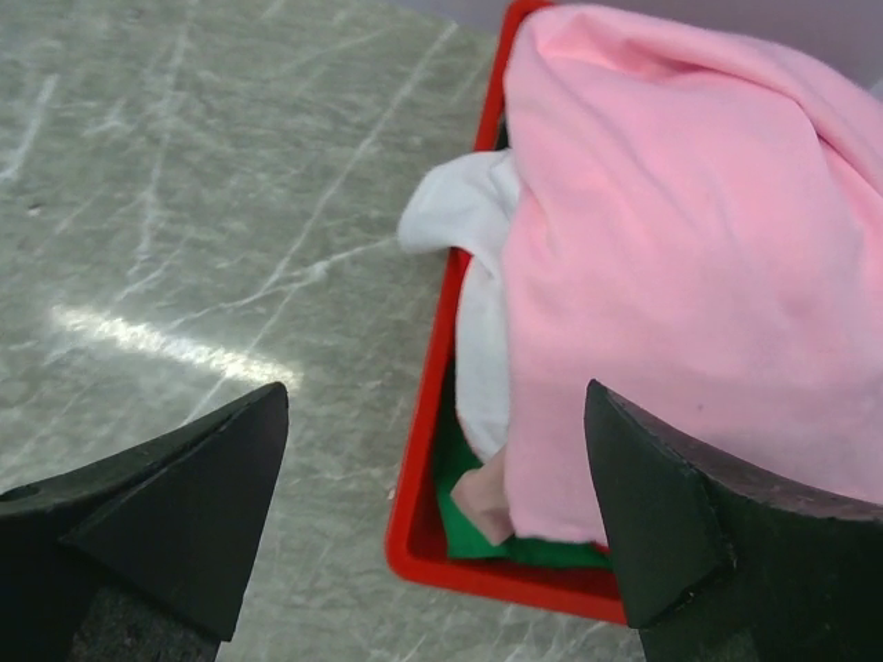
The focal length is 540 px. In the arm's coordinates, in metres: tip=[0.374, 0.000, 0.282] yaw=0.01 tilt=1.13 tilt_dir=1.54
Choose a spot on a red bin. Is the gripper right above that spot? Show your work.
Red bin: at (421, 469)
Spot straight below the gripper: (422, 436)
Gap right in the image ≈ 0.000 m
Gap up in the image ≈ -0.020 m
Image right, in the arm's axes = (cos(yaw), sin(yaw)) = (cos(0.01), sin(0.01)) = (1.000, 0.010)
Image up, in the arm's axes = (-sin(yaw), cos(yaw)) = (-0.010, 1.000)
Move = gap right · image right + gap up · image up = 0.000 · (1.000, 0.010) + (-0.020) · (-0.010, 1.000) = (0.000, -0.020) m
Goal = tip + move = (0.374, 0.000) + (0.000, -0.020) = (0.374, -0.020) m
Distance to move = √(0.000² + (-0.020)²) = 0.02000 m
Lined up (within 0.02 m)? 0.02000 ≥ 0.02, so no
